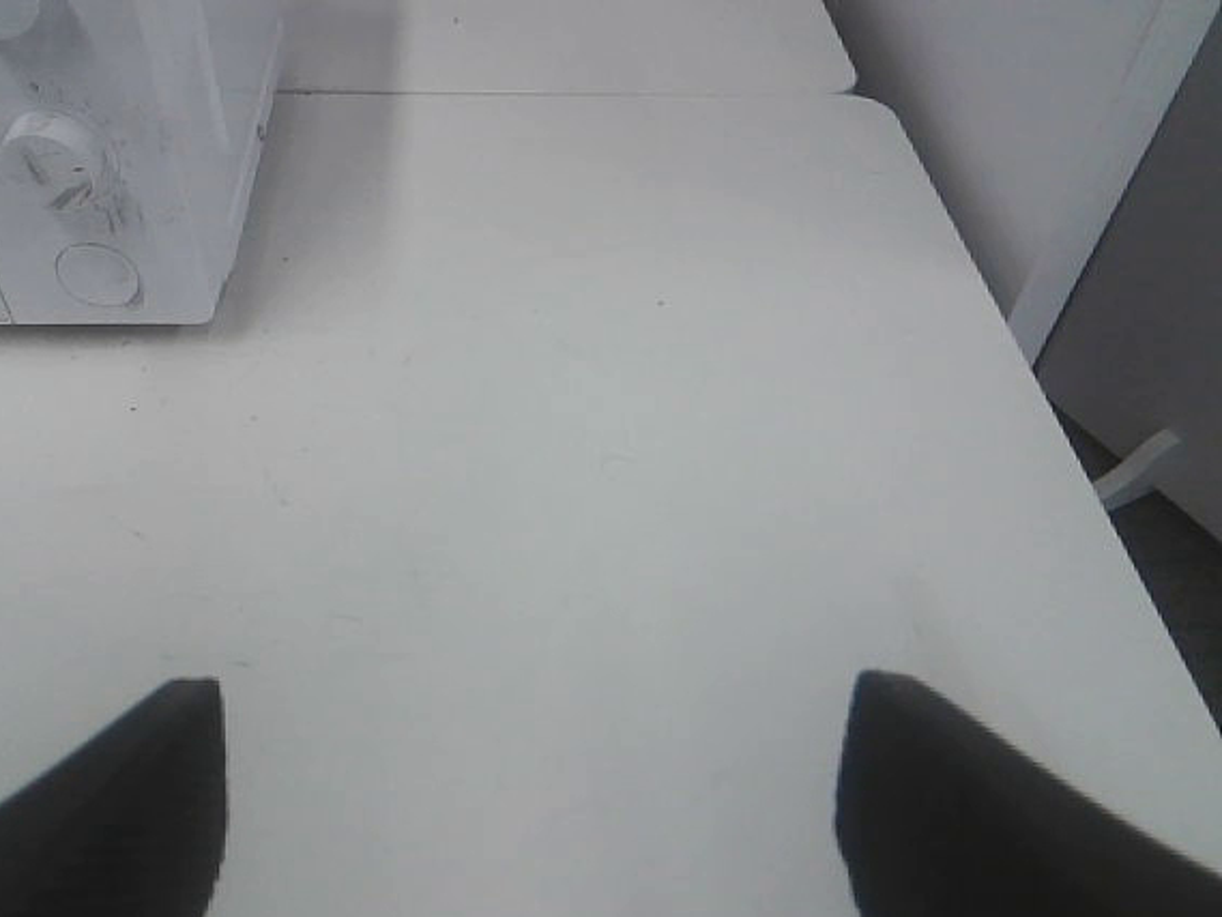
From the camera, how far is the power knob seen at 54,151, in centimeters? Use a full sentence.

The range from the camera to the power knob seen at 54,151 is 42.5 cm.

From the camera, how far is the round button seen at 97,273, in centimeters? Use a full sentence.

The range from the camera to the round button seen at 97,273 is 48.9 cm.

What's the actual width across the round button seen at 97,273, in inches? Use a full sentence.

Side to side, the width of the round button seen at 97,273 is about 1.4 in.

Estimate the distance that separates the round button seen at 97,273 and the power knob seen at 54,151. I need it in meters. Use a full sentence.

Taking depth into account, the round button seen at 97,273 and the power knob seen at 54,151 are 0.075 m apart.

